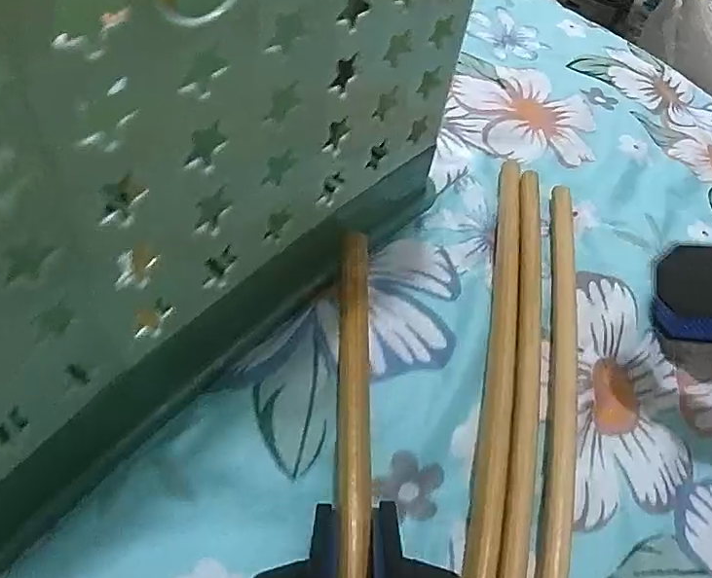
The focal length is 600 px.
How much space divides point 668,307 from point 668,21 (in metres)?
1.20

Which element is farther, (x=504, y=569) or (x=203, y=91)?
(x=504, y=569)

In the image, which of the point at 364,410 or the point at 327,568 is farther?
the point at 364,410

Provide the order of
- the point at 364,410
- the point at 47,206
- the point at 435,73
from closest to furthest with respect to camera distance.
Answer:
the point at 47,206 → the point at 364,410 → the point at 435,73

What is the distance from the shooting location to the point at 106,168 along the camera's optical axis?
3.39 inches

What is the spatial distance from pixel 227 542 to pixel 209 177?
0.241 ft

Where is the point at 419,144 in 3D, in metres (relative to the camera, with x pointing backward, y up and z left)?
(-0.173, 0.043, -0.018)

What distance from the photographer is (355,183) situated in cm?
15.6

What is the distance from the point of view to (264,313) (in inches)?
5.89

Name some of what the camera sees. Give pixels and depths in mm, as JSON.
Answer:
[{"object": "floral tablecloth", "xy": [693, 536], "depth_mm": 125}, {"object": "green holder", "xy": [41, 145], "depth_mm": 73}]

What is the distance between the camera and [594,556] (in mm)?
120

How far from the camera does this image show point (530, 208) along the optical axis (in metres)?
0.19

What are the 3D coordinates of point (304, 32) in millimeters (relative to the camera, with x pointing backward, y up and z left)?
(-103, 48, 9)

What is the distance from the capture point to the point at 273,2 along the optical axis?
92mm

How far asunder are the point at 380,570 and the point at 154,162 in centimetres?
7.8

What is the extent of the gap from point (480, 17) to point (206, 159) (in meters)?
0.23

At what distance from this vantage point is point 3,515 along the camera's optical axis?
0.10 meters

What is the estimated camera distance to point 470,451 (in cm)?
13.4
